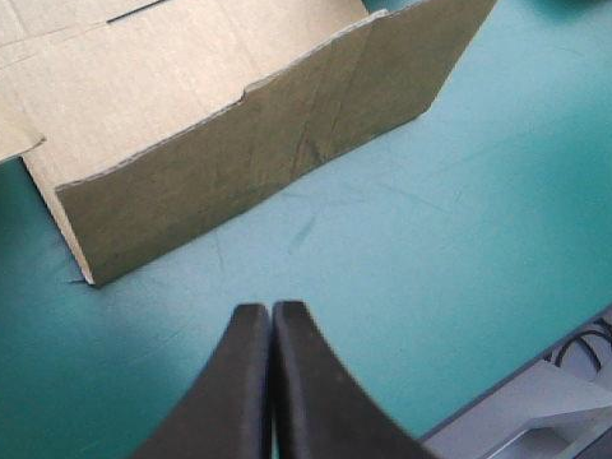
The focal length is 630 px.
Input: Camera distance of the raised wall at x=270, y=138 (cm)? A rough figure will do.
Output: Looks like 22 cm.
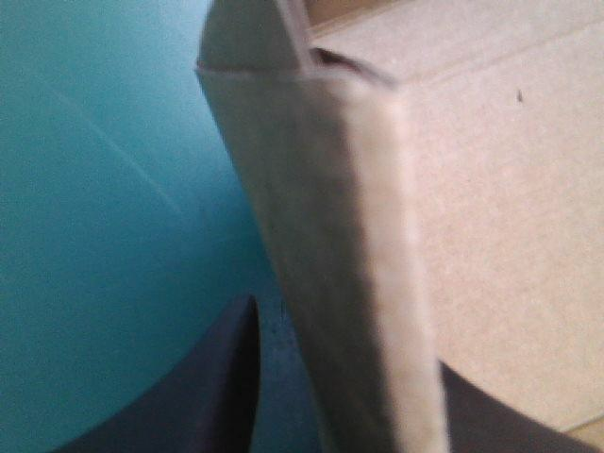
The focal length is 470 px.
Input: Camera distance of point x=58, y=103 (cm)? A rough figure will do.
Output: Looks like 21 cm.
